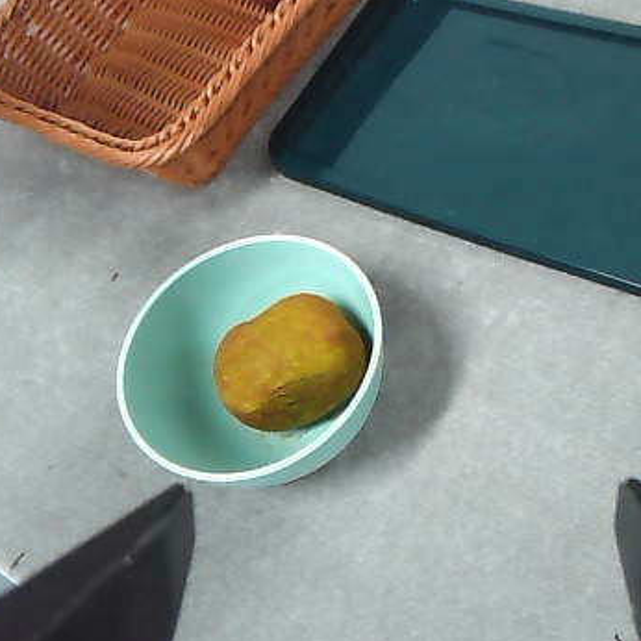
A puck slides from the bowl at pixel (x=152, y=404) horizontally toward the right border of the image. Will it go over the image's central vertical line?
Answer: yes
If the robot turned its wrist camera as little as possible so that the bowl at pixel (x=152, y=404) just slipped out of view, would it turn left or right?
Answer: right
